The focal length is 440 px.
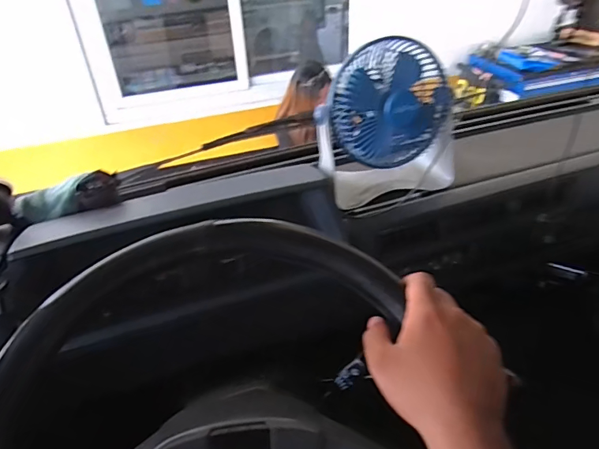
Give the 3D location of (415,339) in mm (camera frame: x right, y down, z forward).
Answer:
(90, 88, 336)

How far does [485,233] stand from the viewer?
2.151 feet

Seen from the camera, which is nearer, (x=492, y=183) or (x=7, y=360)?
(x=7, y=360)

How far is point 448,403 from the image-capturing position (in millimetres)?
309

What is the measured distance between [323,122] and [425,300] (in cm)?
31.5

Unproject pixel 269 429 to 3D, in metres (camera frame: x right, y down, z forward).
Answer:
(-0.024, 0.169, 0.359)

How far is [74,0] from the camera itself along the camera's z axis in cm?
241.4

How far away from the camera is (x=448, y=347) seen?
325mm

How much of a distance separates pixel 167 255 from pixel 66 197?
0.285 metres

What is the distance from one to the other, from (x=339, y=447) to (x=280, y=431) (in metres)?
0.050

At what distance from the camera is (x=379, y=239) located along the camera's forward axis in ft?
1.949

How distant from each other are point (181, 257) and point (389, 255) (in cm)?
33.0

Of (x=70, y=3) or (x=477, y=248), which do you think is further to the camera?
(x=70, y=3)

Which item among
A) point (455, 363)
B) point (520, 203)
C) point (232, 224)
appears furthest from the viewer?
point (520, 203)

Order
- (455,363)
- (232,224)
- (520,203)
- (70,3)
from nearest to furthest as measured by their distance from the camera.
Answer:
(455,363) → (232,224) → (520,203) → (70,3)

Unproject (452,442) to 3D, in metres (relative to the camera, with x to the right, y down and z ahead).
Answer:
(0.105, 0.150, 0.300)

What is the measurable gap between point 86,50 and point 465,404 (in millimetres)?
2840

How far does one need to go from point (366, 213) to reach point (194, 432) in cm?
35.6

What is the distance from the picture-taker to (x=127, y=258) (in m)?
0.377

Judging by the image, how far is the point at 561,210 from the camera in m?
0.668

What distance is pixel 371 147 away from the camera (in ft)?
1.978

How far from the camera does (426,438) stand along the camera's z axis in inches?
12.28
